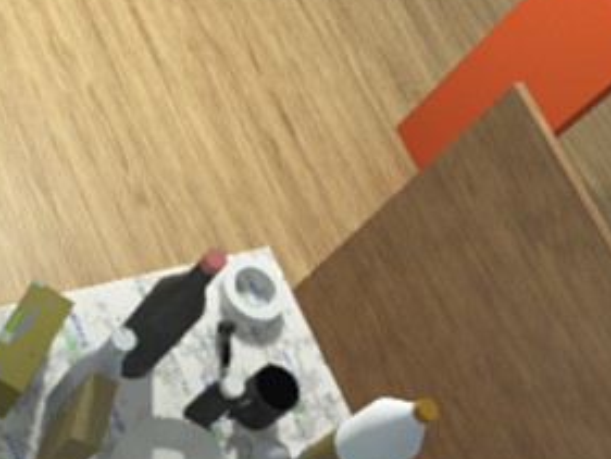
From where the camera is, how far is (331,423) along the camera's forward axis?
154.3cm

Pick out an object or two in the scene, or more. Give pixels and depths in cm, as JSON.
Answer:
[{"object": "bottle", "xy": [357, 451], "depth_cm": 129.4}]

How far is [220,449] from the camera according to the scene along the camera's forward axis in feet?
4.562

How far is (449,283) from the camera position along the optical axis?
1693mm

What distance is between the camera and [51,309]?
1.285 meters

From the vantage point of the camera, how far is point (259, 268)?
159.8 centimetres

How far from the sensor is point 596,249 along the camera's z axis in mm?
1462

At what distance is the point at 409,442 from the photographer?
4.144 ft
